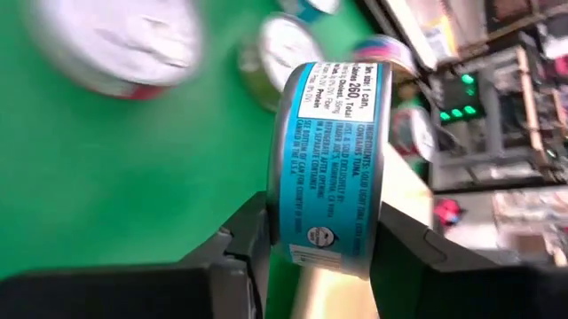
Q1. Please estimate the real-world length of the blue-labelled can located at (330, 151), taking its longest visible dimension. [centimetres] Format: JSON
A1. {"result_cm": 7.2}

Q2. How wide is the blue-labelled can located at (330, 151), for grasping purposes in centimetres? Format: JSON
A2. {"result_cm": 3.3}

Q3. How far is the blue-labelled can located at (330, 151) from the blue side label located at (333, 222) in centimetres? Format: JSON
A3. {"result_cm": 2.2}

